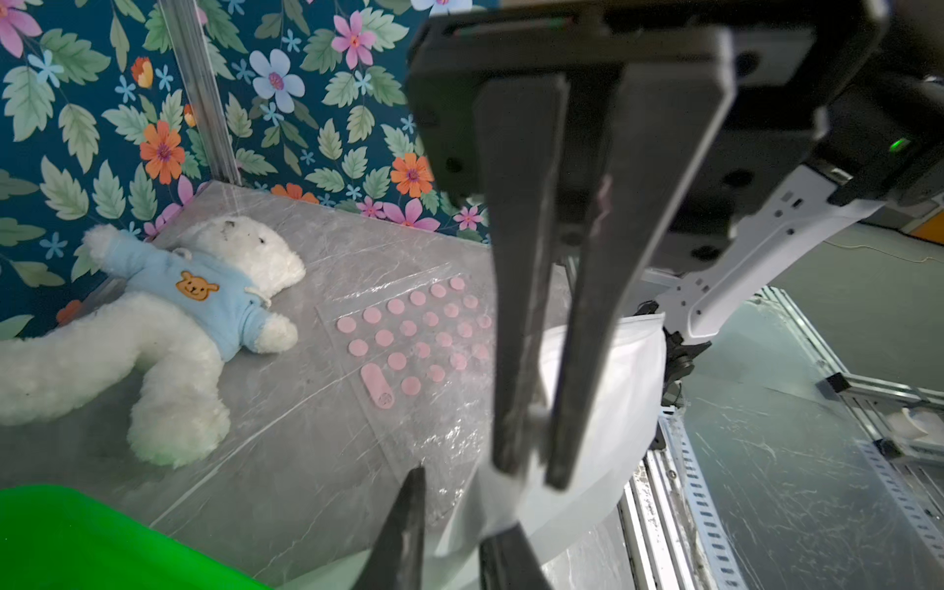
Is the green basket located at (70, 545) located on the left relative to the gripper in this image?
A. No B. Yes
B.
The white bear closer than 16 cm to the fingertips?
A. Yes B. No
B.
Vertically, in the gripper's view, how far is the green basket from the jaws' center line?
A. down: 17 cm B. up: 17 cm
A.
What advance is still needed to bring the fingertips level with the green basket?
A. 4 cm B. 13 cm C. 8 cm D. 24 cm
C.
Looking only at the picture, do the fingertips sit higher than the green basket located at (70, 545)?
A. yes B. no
A.
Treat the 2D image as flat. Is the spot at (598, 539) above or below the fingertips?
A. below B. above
A.
